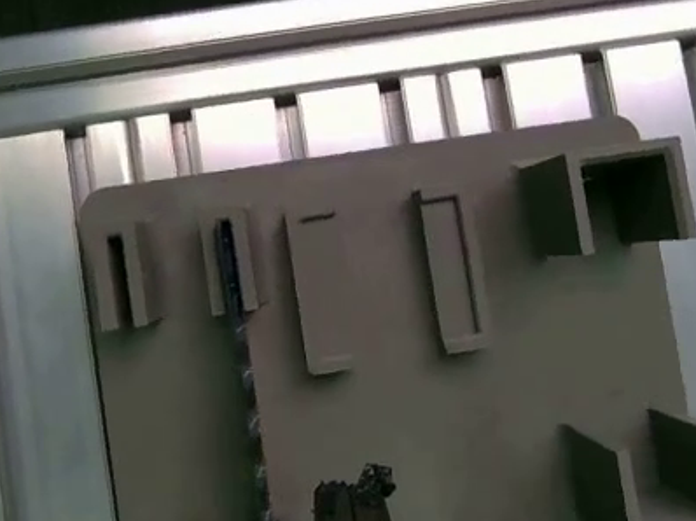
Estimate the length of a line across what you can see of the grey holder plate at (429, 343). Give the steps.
Actual size ≈ 20.7 cm
Opposite edges: (111, 445), (677, 365)
Size in pixels = √((677 − 111)² + (445 − 365)²) = 572 px
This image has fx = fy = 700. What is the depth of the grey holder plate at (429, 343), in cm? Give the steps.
Depth = focal length × actual size / size in pixels = 700 × 20.7 / 572 = 25.3 cm
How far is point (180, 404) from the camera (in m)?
0.247
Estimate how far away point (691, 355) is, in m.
0.259
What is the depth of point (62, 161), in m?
0.256
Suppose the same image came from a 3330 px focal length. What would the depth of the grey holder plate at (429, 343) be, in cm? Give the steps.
Depth = focal length × actual size / size in pixels = 3330 × 20.7 / 572 = 120.5 cm
